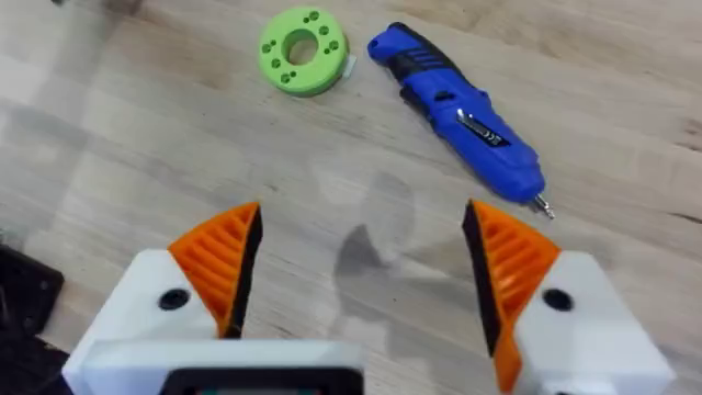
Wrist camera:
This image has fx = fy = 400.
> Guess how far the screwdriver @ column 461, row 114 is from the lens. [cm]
34.1 centimetres
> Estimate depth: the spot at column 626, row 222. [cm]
35.4 centimetres
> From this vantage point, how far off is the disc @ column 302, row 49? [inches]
16.3 inches
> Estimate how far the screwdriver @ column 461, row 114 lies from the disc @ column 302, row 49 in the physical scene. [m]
0.182 metres
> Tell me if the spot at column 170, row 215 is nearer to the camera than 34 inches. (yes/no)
yes
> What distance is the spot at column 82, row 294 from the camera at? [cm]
42.7 centimetres
